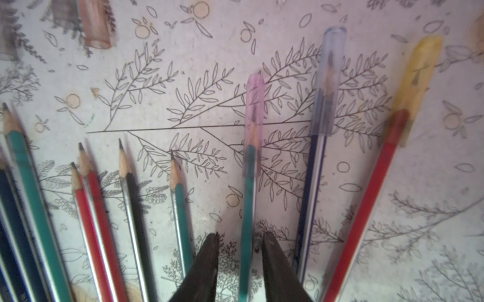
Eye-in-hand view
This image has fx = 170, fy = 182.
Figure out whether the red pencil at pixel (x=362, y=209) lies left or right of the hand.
Right.

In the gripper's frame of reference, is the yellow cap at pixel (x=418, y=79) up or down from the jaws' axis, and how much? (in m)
The gripper's vertical error to the yellow cap at pixel (x=418, y=79), expressed in its own frame, is 0.079 m up.

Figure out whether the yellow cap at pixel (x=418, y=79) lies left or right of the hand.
Right.

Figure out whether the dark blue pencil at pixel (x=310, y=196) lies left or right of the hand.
Right.

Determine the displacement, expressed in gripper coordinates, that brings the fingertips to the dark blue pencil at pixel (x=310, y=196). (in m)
Shift 0.038 m right, 0.026 m up and 0.009 m forward.

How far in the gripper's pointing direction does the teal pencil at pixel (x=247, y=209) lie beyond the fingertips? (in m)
It's 0.008 m.

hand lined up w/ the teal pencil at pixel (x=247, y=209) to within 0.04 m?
yep

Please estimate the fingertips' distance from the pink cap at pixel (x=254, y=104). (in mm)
About 73 mm straight-line.

